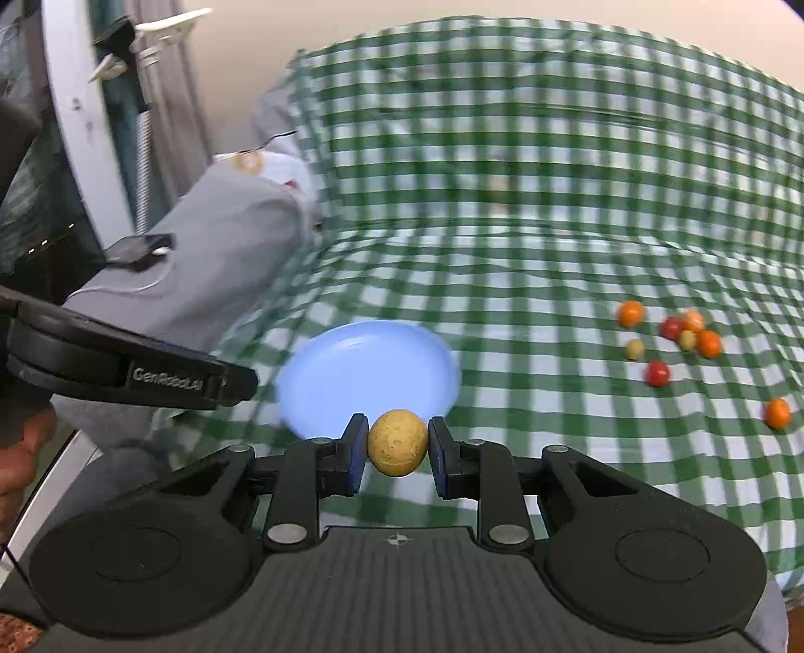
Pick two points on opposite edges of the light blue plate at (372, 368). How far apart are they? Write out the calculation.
Actual size ≈ 20.0 cm
Edges: (277, 392), (457, 360)
Size in pixels = √((457 - 277)² + (392 - 360)²) = 183 px
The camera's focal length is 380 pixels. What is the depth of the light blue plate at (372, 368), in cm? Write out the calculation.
Depth = focal length × actual size / size in pixels = 380 × 20.0 / 183 = 41.5 cm
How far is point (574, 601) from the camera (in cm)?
3.8
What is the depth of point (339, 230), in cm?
72.0
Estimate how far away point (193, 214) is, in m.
0.505
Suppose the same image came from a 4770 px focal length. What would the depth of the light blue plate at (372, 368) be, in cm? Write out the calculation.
Depth = focal length × actual size / size in pixels = 4770 × 20.0 / 183 = 521.3 cm
